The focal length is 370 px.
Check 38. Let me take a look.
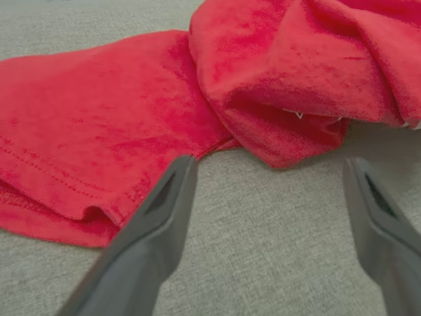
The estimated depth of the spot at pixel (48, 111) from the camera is 18.2 centimeters.
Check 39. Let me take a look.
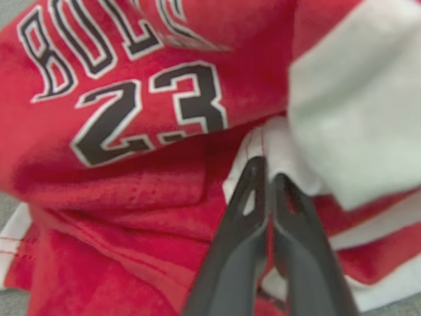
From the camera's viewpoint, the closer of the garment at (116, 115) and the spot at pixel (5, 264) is the garment at (116, 115).
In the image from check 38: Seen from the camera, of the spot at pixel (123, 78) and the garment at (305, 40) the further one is the spot at pixel (123, 78).
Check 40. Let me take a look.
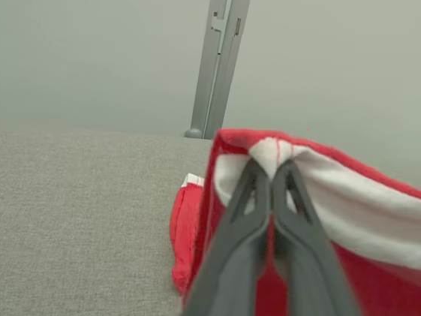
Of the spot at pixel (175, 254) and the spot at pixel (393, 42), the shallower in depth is the spot at pixel (175, 254).
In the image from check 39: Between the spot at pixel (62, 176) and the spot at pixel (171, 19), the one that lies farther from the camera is the spot at pixel (62, 176).
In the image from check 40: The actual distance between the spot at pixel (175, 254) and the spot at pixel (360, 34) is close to 69.2 centimeters.
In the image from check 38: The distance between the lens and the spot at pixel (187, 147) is 18.7 centimeters.
